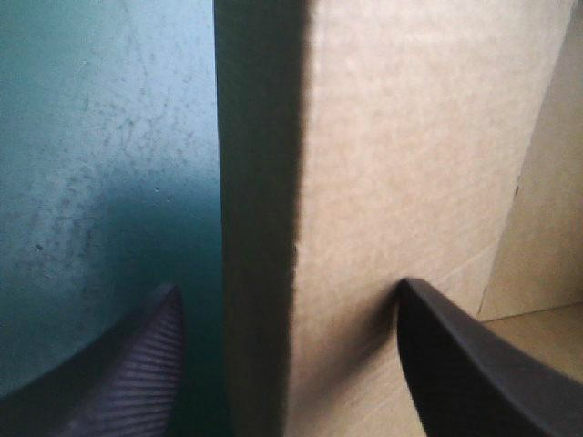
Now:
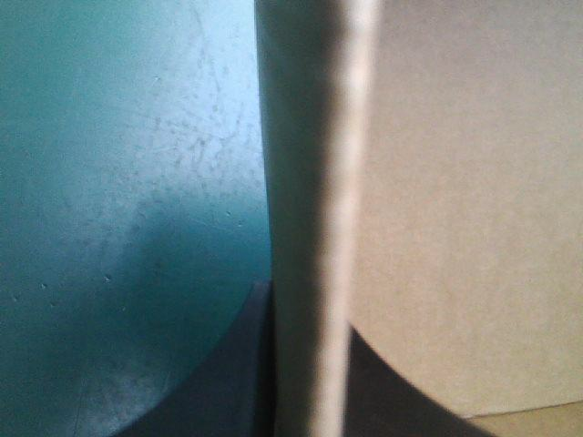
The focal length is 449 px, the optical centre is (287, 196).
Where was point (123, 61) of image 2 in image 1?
[51, 45]
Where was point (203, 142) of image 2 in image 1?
[131, 123]
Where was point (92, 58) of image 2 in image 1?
[20, 41]
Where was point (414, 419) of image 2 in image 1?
on the gripper
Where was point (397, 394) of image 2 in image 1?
on the gripper
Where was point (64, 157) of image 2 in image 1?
out of view
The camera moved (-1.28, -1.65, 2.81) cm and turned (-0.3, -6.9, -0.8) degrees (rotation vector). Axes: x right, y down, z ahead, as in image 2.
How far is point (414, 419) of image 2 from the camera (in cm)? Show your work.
Match in image 1: it moves with the camera, so can't triangulate
Depth ≈ 6.1 cm
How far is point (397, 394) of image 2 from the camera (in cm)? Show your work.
Match in image 1: it moves with the camera, so can't triangulate
Depth ≈ 6.8 cm
